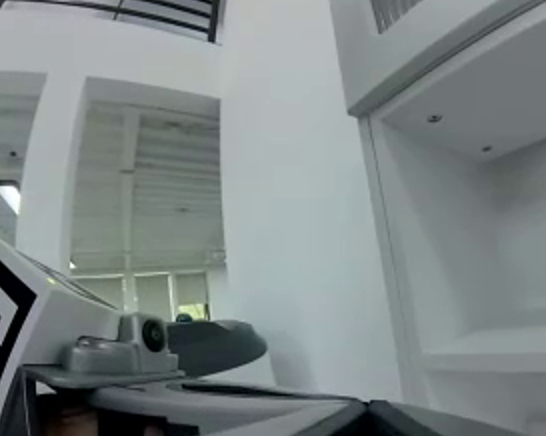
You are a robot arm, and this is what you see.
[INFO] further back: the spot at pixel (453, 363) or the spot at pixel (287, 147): the spot at pixel (287, 147)
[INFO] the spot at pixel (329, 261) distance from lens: 0.77 m
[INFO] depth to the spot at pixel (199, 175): 3.01 m
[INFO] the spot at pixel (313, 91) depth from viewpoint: 0.87 m
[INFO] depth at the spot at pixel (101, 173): 2.71 m
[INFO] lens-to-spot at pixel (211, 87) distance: 1.89 m
